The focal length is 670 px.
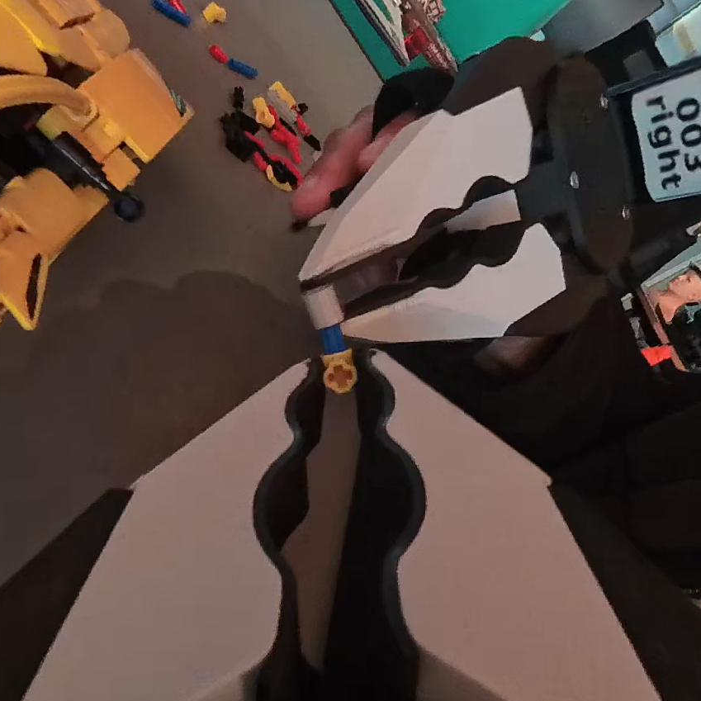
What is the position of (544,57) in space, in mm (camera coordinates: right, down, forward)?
(62, -91, 225)

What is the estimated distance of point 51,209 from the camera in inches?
6.18

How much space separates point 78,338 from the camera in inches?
7.76

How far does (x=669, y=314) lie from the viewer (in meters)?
3.65

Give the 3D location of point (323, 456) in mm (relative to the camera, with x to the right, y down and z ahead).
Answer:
(-11, 46, 271)

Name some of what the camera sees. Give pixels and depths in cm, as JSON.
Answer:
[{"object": "small yellow connector", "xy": [338, 375], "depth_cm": 15.0}, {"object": "grey beam", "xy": [320, 308], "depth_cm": 15.1}]

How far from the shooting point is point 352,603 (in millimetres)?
223

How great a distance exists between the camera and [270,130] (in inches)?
15.67

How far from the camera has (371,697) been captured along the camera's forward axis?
0.636ft

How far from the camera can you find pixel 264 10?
50.4 cm

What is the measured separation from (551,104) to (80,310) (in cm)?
16.1

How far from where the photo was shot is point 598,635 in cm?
7.0
